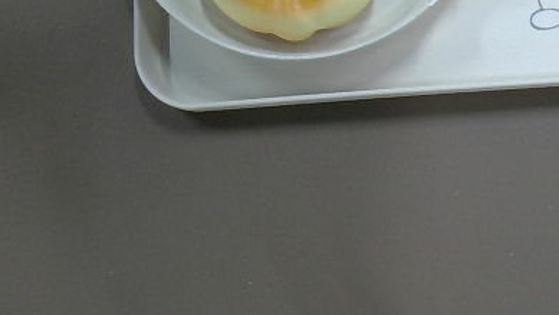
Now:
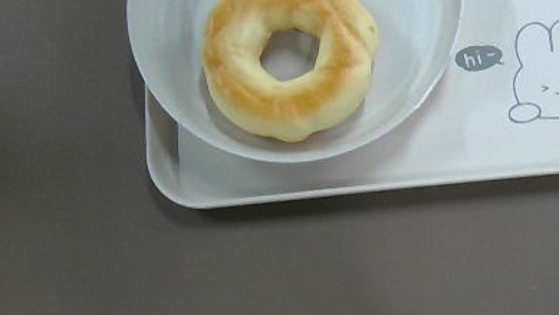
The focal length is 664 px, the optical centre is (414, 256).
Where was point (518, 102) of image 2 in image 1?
[540, 8]
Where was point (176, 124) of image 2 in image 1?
[167, 16]
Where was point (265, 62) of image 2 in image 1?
out of view
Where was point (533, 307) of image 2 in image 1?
[550, 228]
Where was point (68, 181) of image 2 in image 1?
[49, 80]
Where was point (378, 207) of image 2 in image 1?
[385, 117]
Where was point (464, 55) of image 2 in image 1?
out of view
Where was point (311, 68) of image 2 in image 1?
out of view
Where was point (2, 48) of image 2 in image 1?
out of view
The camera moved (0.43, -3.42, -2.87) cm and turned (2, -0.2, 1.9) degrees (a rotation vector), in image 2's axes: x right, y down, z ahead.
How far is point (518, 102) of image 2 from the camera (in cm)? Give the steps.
Same point in image 1: (540, 8)
Lens distortion: small
Corrected for the turn = (540, 8) rotated by (-2, 0.2, -1.9) degrees = (533, 30)
Parallax in y = 30 - 102 = -72 px
Pixels from centre = 30 - 256 = -226 px
Depth = (focal length * move down - pixels from centre * move ahead) / parallax = (664 * (-3.42) - (-226) * (-2.87)) / (-72) = (-2270.88 - 648.62) / (-72) = -2919.5 / (-72) = 40.5 cm
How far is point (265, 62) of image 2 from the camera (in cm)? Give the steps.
Same point in image 1: out of view, so can't triangulate
Estimated depth: about 40.2 cm
